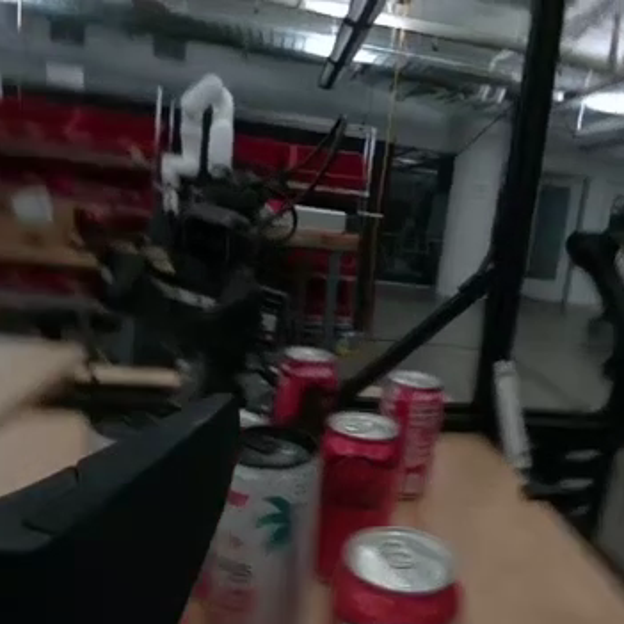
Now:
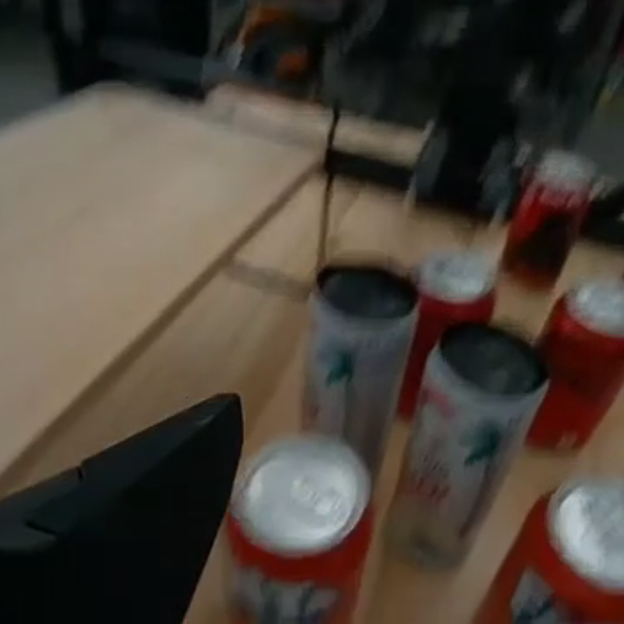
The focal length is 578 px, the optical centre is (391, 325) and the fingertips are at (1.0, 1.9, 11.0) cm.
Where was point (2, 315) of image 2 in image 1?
out of view
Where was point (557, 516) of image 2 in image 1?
[355, 561]
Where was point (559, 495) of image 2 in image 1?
[350, 544]
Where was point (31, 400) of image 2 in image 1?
out of view
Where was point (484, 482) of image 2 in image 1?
[289, 582]
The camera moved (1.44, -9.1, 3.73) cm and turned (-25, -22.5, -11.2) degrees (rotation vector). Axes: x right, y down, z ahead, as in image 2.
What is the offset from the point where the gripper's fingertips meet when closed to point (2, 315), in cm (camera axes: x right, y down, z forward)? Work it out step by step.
In image 1: out of view, so can't triangulate
Depth ≈ 25.4 cm
Right of the camera ≈ -17.3 cm
Down from the camera ≈ -0.5 cm
Offset = (right, down, depth) − fingertips = (-17.3, -0.5, 25.4) − (1.0, 1.9, 11.0) = (-18.3, -2.4, 14.4) cm
Between the fingers? no
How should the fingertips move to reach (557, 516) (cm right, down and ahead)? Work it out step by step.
In image 1: (355, 561)
Lens distortion: small
Without the rotation = (355, 561) rotated by (25, 22.5, 11.2) degrees = (565, 311)
Shift in y = 311 − 516 = -205 px
Pixels from centre = 311 − 325 = -14 px
Depth = (focal length × move down − pixels from centre × move ahead) ÷ shift = (578 × (-9.1) − (-14) × 3.73) ÷ (-205) = (-5259.8 − (-52.22)) ÷ (-205) = -5207.58 ÷ (-205) = 25.4 cm
Right of the camera = (x − centre x) × depth ÷ focal length = (557 − 391) × 25.4 ÷ 578 = 7.3 cm
Down from the camera = (y − centre y) × depth ÷ focal length = (516 − 325) × 25.4 ÷ 578 = 8.4 cm
Offset = (right, down, depth) − fingertips = (7.3, 8.4, 25.4) − (1.0, 1.9, 11.0) = (6.3, 6.5, 14.4) cm
Between the fingers? no
